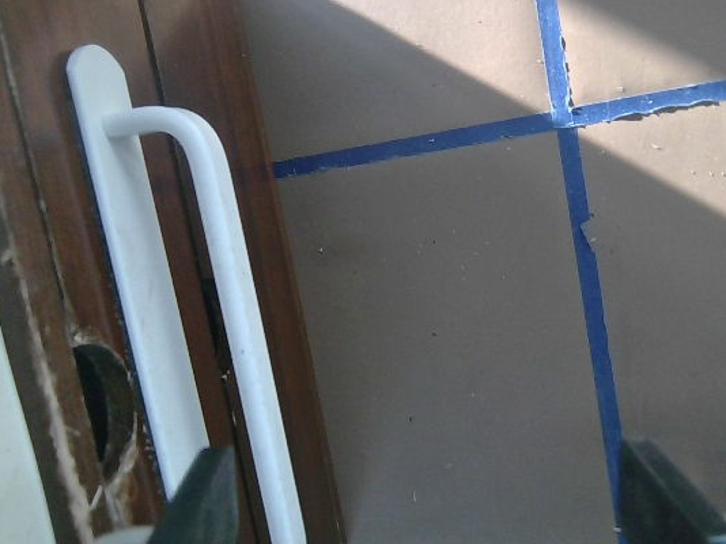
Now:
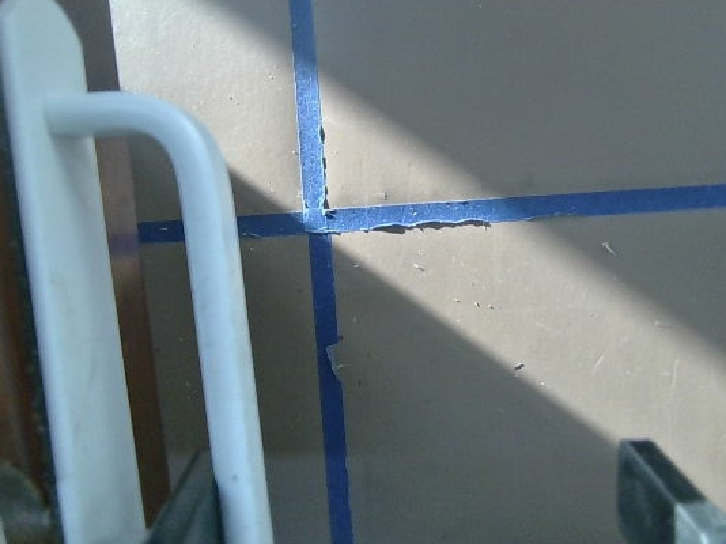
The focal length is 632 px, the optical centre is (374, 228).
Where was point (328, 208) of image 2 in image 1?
[573, 106]
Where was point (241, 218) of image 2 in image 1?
[497, 123]
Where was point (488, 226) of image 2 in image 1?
[718, 105]
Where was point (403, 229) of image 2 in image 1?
[641, 116]
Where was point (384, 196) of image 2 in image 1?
[622, 89]
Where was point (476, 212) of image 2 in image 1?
[706, 94]
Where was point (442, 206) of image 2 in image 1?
[675, 92]
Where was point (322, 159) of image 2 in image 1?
[565, 64]
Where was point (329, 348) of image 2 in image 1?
[583, 225]
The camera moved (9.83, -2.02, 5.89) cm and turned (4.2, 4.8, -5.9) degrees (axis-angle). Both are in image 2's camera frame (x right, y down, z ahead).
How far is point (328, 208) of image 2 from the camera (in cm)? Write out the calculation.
Same point in image 1: (573, 106)
Lens distortion: small
Corrected for the turn = (573, 106) rotated by (-4.2, -4.8, 5.9) degrees = (523, 173)
Disparity in x = 523 - 328 = 195 px
Pixels from centre = 523 - 374 = 149 px
Depth = (focal length · move right - pixels from centre · move ahead) / disparity = (632 · 9.83 - 149 · 5.89) / 195 = (6212.56 - 877.61) / 195 = 5334.95 / 195 = 27.4 cm
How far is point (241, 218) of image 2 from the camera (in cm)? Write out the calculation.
Same point in image 1: (497, 123)
Lens distortion: small
Corrected for the turn = (497, 123) rotated by (-4.2, -4.8, 5.9) degrees = (450, 181)
Disparity in x = 450 - 241 = 209 px
Pixels from centre = 450 - 374 = 76 px
Depth = (focal length · move right - pixels from centre · move ahead) / disparity = (632 · 9.83 - 76 · 5.89) / 209 = (6212.56 - 447.64) / 209 = 5764.92 / 209 = 27.6 cm
